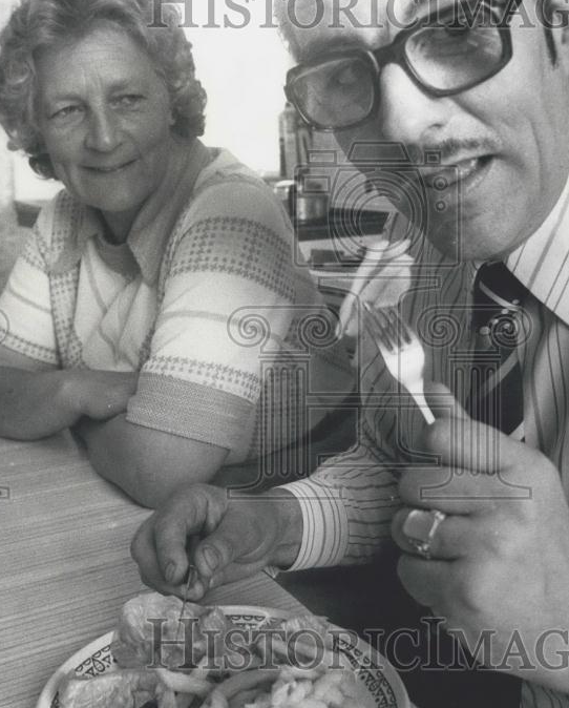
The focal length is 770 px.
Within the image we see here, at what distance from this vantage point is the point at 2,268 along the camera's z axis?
810 millimetres

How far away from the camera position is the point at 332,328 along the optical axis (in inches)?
31.4

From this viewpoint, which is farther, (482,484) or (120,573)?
(120,573)

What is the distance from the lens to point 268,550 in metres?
0.81

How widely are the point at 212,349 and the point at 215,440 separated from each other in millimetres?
100

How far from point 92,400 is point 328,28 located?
0.49m

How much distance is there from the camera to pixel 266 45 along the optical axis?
27.1 inches

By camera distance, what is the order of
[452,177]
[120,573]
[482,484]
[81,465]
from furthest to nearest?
[81,465] → [120,573] → [452,177] → [482,484]

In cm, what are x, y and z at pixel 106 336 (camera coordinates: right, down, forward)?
(-21, -2, 91)

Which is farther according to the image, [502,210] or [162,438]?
[162,438]

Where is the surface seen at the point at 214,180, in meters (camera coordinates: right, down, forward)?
(-0.07, -0.17, 0.77)

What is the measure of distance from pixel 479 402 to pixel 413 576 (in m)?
0.21

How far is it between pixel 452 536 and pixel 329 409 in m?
0.32

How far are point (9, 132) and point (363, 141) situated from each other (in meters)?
0.34

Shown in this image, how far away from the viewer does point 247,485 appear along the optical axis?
0.84 metres

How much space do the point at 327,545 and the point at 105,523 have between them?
251mm

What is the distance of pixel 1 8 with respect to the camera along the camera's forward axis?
28.2 inches

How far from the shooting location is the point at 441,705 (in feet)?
2.46

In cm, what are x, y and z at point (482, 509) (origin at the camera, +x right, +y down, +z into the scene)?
(14, 11, 55)

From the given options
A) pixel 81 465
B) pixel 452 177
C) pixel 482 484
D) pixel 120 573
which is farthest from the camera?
pixel 81 465

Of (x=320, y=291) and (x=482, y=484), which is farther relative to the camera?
(x=320, y=291)

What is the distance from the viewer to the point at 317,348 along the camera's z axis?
32.0 inches

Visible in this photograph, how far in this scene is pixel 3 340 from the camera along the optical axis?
892 millimetres
